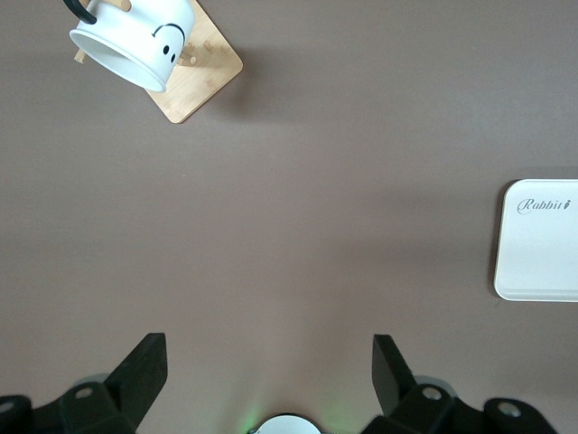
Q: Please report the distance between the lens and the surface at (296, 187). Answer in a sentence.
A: From where the picture was taken, the surface at (296, 187) is about 62.6 cm away.
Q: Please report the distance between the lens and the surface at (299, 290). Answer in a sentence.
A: From where the picture was taken, the surface at (299, 290) is about 66.3 cm away.
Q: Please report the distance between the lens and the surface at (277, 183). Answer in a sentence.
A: From where the picture was taken, the surface at (277, 183) is about 62.6 cm away.
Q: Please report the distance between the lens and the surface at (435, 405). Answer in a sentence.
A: From where the picture was taken, the surface at (435, 405) is about 9.9 cm away.
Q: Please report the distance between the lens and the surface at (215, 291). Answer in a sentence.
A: From where the picture was taken, the surface at (215, 291) is about 67.4 cm away.
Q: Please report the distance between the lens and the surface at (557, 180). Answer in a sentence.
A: From where the picture was taken, the surface at (557, 180) is about 59.2 cm away.
